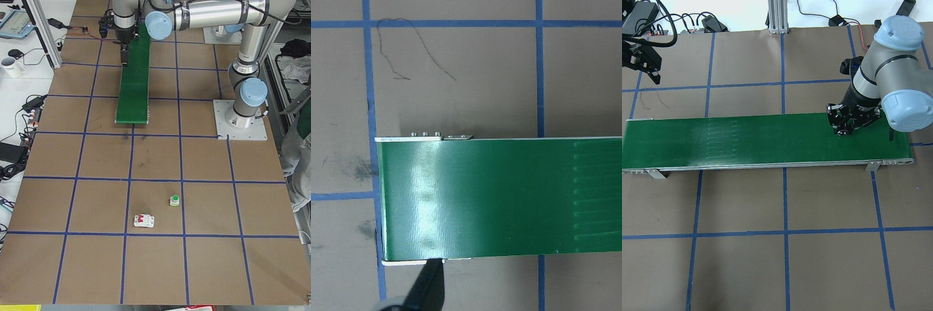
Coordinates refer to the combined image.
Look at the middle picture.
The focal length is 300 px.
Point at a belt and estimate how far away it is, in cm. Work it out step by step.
Pixel: (526, 194)
Opposite edges: (546, 139), (546, 253)
Size in pixels = 253 − 139 = 114 px
Actual size ≈ 14.6 cm
Distance = focal length × actual size ÷ size in pixels = 300 × 14.6 ÷ 114 = 38.4 cm
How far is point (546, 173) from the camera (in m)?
0.38
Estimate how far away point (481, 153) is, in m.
0.37
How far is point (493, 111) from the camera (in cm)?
43.7
